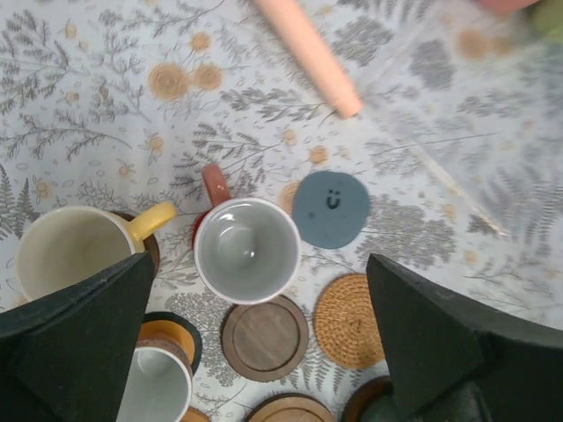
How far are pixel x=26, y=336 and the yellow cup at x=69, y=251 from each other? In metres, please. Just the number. 0.287
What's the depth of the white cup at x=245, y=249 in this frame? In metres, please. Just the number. 0.388
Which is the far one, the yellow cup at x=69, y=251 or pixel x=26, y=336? yellow cup at x=69, y=251
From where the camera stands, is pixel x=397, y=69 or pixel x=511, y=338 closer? pixel x=511, y=338
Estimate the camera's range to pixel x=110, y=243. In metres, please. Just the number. 0.358
